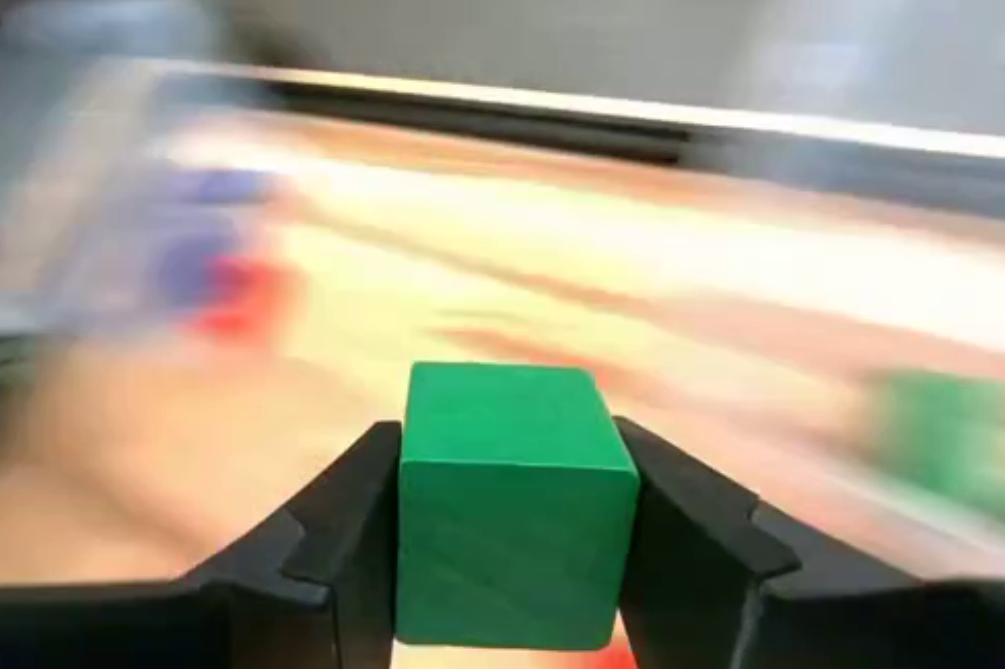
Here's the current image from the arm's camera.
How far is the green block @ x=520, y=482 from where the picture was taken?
8.0 cm
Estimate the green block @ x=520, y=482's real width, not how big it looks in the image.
2.9 cm
